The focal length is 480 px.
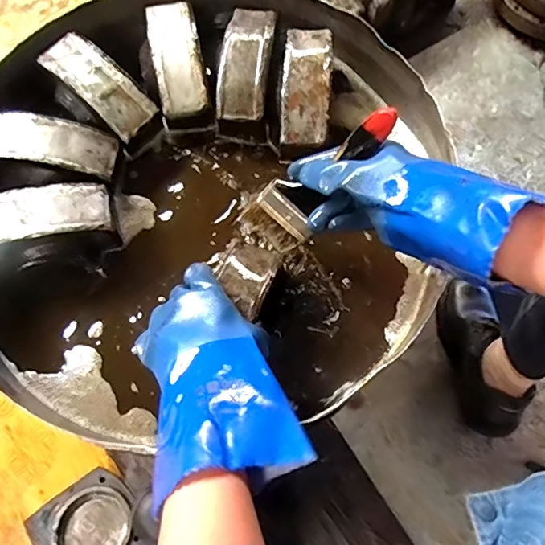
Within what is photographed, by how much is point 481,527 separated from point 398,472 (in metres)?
0.392

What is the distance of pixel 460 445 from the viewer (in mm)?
822

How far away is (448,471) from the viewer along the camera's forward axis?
80.6 centimetres

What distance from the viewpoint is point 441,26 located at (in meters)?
1.108

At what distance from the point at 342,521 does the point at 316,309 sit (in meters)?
0.428

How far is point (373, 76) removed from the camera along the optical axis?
0.649 meters

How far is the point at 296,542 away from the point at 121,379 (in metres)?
0.444

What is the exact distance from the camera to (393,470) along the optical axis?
0.805 metres

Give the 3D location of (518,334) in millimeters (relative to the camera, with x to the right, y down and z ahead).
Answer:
(339, 86, 663)

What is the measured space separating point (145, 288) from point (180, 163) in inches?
6.72

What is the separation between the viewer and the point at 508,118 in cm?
103.1

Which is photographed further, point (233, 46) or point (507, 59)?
point (507, 59)

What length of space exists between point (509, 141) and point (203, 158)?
72.5 centimetres

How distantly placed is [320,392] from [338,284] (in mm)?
130

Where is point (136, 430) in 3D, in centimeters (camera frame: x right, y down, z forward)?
(-14.6, 16.9, 51.5)

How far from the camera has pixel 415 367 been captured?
0.856m

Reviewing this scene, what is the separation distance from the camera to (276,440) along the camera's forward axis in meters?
0.350

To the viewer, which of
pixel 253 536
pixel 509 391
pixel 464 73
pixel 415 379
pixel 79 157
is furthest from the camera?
pixel 464 73

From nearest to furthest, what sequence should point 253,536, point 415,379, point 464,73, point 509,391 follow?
1. point 253,536
2. point 509,391
3. point 415,379
4. point 464,73

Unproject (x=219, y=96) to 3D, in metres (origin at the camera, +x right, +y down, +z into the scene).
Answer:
(-0.066, -0.218, 0.595)

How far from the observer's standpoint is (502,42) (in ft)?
3.567

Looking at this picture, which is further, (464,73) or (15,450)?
(464,73)

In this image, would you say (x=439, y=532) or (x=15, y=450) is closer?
(x=439, y=532)
